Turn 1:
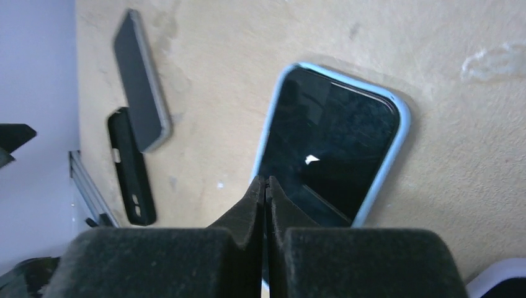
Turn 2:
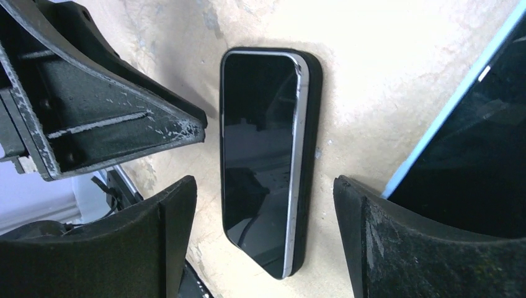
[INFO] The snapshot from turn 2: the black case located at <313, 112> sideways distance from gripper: Right by 1.0 inches
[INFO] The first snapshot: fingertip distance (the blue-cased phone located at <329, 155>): 1.5 inches
